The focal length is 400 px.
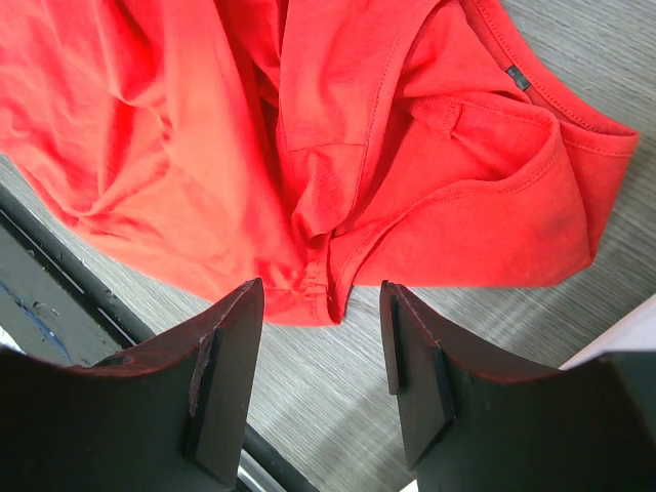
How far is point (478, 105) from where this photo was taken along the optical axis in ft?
0.72

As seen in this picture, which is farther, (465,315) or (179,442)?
(465,315)

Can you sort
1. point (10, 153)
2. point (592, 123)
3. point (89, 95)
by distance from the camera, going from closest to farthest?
point (592, 123), point (89, 95), point (10, 153)

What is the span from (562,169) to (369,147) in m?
0.10

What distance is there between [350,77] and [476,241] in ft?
0.39

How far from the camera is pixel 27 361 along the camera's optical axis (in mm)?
39

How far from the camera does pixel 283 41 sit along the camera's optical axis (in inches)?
8.49

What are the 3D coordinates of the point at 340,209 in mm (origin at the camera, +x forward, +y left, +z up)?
(246, -7, 22)

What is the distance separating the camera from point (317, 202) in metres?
0.25

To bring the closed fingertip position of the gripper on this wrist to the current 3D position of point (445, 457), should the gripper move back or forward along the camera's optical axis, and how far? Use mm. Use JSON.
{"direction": "back", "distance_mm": 72}

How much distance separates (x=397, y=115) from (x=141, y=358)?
207 millimetres

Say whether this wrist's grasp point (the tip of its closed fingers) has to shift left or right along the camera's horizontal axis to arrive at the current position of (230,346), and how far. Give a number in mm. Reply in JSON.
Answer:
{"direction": "left", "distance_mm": 23}

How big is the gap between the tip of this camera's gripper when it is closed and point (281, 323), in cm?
15.1

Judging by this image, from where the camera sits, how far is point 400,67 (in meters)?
0.21

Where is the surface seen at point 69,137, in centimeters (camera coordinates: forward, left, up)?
(36.4, 23.9, 9.9)

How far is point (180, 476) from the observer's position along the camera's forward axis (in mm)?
77

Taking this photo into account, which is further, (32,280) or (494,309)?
(32,280)

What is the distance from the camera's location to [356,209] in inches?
10.29

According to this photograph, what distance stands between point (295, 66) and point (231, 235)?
0.437 ft

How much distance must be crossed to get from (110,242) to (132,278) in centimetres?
3.7

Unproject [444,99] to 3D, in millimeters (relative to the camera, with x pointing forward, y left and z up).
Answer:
(222, -64, 81)

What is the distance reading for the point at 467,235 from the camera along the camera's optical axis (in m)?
0.24

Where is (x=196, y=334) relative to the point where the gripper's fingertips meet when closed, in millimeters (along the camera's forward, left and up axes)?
(-58, 28, -2)

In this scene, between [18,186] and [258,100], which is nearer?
[258,100]

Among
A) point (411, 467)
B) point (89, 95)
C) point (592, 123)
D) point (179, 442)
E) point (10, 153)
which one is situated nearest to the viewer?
point (179, 442)

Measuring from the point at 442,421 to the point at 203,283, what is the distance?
0.909ft

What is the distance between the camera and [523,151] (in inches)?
8.39
